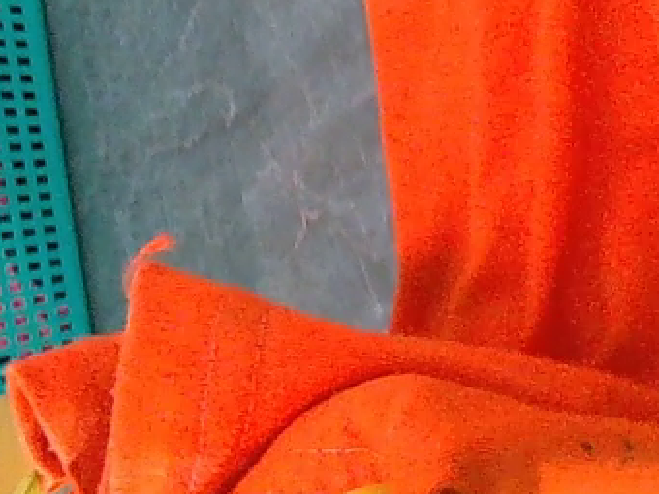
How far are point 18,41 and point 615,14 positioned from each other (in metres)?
0.416

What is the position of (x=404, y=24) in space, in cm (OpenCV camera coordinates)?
(2.3, -6.8, 22.9)

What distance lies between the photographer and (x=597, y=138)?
179mm

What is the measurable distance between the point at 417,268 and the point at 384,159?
45mm

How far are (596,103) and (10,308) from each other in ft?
1.308

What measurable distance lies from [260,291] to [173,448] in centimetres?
22.0

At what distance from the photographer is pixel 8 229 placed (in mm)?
477

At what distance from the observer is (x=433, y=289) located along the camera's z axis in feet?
0.769

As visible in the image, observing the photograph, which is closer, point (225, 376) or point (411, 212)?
point (225, 376)

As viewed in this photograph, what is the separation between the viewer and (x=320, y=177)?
0.293m

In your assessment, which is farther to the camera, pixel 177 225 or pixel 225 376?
pixel 177 225

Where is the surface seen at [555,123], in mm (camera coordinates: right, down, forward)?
(55, -30, 180)

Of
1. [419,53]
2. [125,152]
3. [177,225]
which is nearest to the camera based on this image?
[419,53]

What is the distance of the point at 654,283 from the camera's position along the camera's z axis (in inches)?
6.84

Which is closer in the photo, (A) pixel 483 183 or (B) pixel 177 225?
(A) pixel 483 183

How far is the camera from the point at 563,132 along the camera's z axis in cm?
17.9

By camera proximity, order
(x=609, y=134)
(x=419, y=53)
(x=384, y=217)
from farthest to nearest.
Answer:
(x=384, y=217) → (x=419, y=53) → (x=609, y=134)

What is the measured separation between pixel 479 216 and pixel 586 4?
6.3cm

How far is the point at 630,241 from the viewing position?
0.177 metres

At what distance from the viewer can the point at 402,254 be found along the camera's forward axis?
24.2cm

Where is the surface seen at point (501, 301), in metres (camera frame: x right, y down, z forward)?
(0.048, 0.015, 0.208)

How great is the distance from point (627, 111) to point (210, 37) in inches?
8.62

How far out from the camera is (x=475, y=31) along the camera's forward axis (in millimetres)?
199
